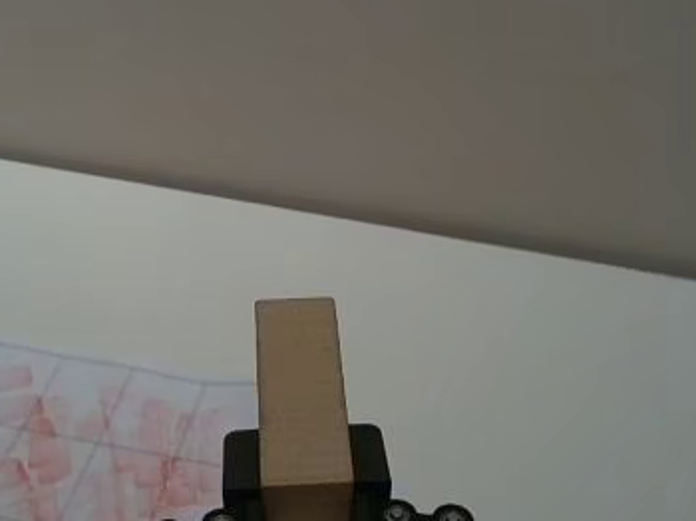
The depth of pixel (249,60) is 36.5 cm.
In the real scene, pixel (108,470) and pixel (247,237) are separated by 13.6 cm, point to point.
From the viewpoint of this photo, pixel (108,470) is 29.7 cm away.
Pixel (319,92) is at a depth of 36.8 cm.
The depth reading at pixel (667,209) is 36.6 cm.
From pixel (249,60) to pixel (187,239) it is 9.2 cm.
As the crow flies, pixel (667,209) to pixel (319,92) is 16.7 cm.
